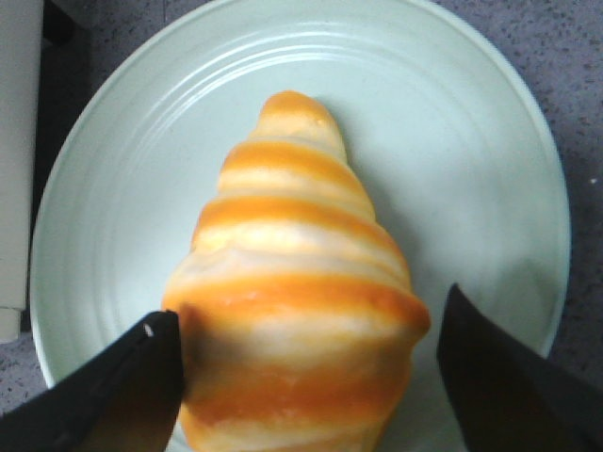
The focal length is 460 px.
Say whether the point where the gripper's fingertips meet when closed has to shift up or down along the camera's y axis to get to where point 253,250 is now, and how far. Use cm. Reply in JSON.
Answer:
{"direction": "up", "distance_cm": 2.3}

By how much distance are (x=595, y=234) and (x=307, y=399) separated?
112 mm

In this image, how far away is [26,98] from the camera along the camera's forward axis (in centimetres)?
20.6

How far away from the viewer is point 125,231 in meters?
0.20

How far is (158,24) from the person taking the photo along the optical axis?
0.798 feet

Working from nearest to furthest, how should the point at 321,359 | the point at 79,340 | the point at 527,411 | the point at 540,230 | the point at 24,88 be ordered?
the point at 527,411 < the point at 321,359 < the point at 540,230 < the point at 79,340 < the point at 24,88

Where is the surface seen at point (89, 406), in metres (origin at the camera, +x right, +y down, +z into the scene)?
(-0.033, 0.030, 0.074)

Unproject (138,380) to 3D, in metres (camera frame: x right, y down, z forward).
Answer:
(-0.031, 0.032, 0.092)

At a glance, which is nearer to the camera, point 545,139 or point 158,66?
point 545,139

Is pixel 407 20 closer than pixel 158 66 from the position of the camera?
Yes

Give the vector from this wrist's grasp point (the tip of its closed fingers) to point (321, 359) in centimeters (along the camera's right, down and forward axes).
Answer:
(0.3, 0.3, -0.5)

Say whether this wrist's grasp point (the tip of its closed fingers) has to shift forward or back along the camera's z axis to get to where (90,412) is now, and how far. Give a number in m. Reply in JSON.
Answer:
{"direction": "back", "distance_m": 0.043}

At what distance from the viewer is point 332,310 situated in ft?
0.37

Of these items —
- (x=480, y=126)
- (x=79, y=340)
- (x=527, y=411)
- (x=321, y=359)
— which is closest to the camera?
(x=527, y=411)

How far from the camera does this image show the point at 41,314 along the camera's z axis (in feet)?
0.60

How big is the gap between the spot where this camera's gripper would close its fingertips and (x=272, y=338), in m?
0.01

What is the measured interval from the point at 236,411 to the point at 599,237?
0.420 feet

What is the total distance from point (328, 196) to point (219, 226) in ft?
0.11

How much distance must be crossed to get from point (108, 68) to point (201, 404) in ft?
0.64

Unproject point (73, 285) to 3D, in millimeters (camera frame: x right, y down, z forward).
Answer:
(-93, 29, 193)

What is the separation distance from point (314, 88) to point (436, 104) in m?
0.05

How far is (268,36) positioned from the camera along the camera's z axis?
7.80 inches

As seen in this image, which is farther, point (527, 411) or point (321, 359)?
point (321, 359)

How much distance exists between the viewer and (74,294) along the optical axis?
19.2 cm

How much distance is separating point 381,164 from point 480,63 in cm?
4.8

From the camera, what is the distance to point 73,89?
0.25 metres

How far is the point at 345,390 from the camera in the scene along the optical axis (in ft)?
0.37
